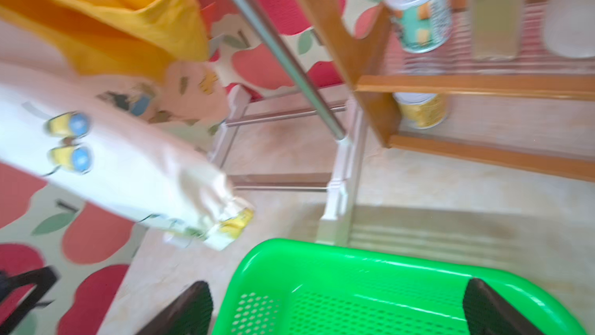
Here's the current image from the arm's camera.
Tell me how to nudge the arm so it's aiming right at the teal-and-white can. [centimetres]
Right by 8.3 cm, then up by 9.1 cm
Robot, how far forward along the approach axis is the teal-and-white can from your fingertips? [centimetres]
Approx. 24.2 cm
